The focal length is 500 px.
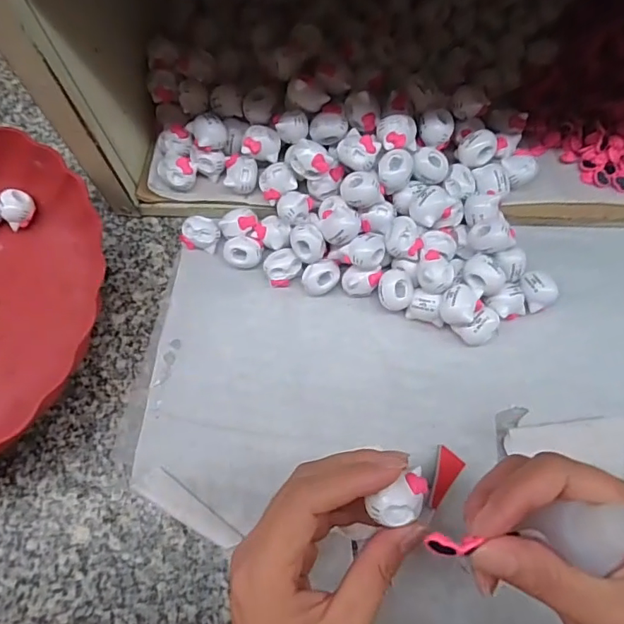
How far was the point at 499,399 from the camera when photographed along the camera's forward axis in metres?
0.303

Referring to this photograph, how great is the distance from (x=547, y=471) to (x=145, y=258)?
280 mm

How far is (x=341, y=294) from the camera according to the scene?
0.331m

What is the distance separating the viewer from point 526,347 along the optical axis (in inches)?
12.39

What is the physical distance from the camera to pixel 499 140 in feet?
1.082

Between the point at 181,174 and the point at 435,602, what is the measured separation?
11.77 inches

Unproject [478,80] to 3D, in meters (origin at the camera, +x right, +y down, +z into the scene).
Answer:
(0.120, -0.167, 0.358)

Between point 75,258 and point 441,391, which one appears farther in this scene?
point 75,258

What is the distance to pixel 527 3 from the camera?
1.255 ft

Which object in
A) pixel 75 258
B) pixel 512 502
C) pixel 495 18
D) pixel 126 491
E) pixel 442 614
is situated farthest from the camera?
pixel 495 18

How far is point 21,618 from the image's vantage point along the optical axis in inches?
10.69

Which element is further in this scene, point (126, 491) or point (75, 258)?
point (75, 258)

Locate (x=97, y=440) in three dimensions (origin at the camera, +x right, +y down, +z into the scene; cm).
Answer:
(-13.1, 7.8, 30.4)

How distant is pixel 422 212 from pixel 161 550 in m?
0.249

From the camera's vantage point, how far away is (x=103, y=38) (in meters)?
0.343

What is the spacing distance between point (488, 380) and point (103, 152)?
0.884ft

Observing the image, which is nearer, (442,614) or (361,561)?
(361,561)

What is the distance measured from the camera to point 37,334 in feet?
1.071

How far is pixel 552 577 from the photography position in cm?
17.5

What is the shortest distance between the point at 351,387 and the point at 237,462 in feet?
0.267

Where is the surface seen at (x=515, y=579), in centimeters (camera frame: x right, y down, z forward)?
(7.3, 9.6, 17.8)

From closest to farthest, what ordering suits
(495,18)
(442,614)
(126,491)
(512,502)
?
(512,502), (442,614), (126,491), (495,18)

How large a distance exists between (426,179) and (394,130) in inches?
1.51
